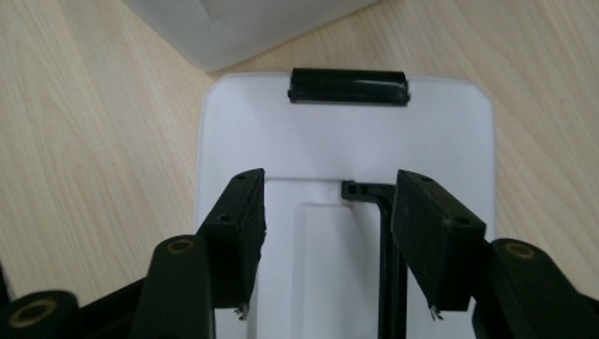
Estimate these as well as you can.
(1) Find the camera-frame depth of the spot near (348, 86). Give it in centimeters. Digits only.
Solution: 17.8
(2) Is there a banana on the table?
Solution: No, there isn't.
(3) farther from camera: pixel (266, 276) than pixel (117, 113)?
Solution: nope
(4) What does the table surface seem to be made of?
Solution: It seems to be made of light wood or a wood-look laminate.
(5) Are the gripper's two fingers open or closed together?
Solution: Open
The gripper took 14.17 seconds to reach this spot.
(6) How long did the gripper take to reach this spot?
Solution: It took 14.17 seconds.
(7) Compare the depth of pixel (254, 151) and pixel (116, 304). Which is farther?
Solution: pixel (254, 151)
